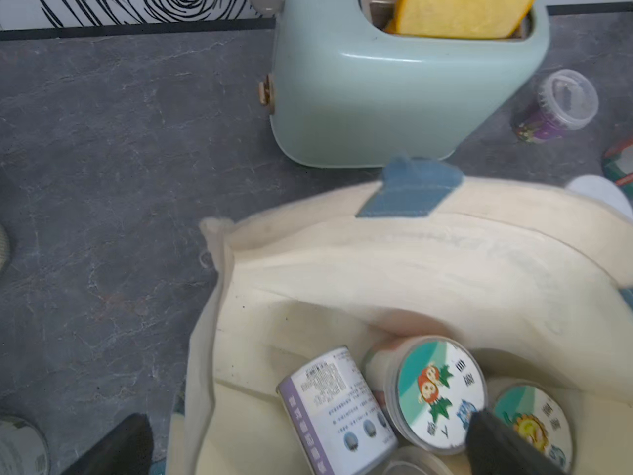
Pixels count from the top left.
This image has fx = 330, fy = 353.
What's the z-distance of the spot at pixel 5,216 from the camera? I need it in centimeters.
32 cm

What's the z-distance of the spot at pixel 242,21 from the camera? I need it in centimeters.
44 cm

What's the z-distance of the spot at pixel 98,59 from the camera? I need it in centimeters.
37 cm

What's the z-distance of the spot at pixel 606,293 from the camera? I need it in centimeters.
19 cm

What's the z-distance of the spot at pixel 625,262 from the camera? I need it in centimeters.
17 cm

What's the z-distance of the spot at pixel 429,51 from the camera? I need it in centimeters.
25 cm

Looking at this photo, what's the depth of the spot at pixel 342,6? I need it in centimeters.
24 cm

